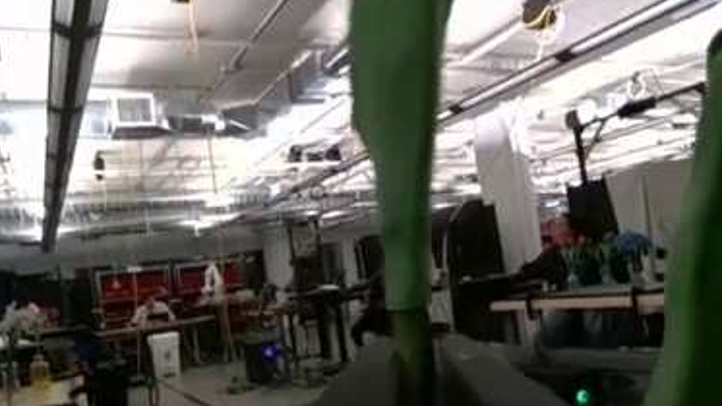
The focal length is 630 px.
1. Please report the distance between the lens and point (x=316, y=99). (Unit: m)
It's 5.516 m away.
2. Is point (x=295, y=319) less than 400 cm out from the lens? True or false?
false
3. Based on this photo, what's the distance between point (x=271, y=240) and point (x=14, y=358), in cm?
Around 395.7 cm.
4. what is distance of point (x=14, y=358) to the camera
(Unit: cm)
The camera is 201.6 cm from point (x=14, y=358).
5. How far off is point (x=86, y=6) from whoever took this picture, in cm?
That's 261.1 cm.
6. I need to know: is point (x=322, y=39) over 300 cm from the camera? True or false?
true
